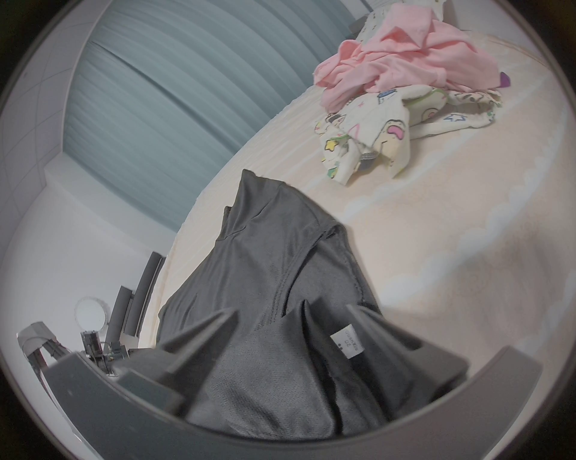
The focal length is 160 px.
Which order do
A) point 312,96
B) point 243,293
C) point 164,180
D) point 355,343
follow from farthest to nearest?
point 164,180
point 312,96
point 243,293
point 355,343

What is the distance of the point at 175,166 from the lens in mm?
1419

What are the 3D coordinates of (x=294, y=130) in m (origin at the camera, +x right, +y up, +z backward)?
(0.019, 0.283, -0.393)

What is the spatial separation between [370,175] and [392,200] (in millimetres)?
39

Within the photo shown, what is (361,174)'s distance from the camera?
5.78 inches

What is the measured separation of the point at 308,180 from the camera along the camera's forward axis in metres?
0.206

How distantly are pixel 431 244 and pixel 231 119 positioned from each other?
1.587 metres

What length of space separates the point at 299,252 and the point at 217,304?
0.151m

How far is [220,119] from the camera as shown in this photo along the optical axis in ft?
3.754

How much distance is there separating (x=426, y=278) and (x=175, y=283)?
1.971ft

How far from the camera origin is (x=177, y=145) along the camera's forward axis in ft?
4.099

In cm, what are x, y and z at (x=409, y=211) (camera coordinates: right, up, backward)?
(9.2, 1.5, -10.0)

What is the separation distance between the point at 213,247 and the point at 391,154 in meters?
0.350

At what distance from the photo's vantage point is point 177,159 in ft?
4.474

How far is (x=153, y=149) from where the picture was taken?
1.216m

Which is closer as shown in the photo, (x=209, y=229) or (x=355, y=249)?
(x=355, y=249)

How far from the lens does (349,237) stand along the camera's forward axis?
0.409ft

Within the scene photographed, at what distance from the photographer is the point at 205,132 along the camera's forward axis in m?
1.214

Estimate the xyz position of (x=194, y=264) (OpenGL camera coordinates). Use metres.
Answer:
(-0.244, -0.090, -0.368)

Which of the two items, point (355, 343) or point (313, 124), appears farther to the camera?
point (313, 124)

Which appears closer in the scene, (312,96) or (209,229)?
(209,229)

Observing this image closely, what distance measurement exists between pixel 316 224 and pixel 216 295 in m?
0.178

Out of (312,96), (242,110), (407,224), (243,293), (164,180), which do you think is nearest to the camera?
(407,224)
